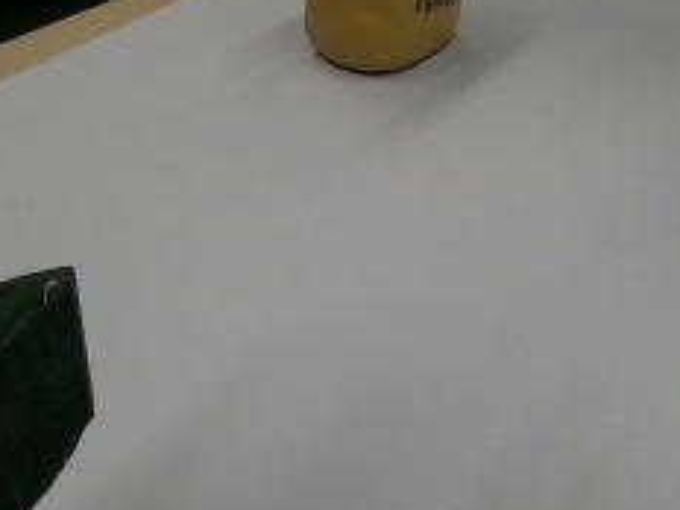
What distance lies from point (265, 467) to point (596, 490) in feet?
0.28

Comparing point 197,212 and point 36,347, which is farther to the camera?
point 197,212

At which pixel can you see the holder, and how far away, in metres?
[385,4], 0.304 metres

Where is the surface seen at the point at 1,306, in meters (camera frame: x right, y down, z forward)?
(-0.042, 0.006, 0.080)

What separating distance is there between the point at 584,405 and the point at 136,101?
256 millimetres

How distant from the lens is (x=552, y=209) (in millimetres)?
242

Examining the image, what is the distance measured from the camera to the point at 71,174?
0.917 ft

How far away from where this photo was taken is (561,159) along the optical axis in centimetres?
26.6

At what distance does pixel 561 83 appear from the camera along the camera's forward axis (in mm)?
313

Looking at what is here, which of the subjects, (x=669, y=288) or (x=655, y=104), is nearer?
(x=669, y=288)

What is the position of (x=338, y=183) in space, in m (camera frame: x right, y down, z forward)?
(0.000, -0.029, 0.262)

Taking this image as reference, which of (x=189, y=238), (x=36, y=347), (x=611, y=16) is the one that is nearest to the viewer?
(x=36, y=347)

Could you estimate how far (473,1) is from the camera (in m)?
0.39

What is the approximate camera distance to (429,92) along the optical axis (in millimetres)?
314

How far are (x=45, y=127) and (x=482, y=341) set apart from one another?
0.772 feet

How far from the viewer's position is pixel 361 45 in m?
0.32

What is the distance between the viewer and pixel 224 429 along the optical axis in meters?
0.18

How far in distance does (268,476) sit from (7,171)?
19.8cm
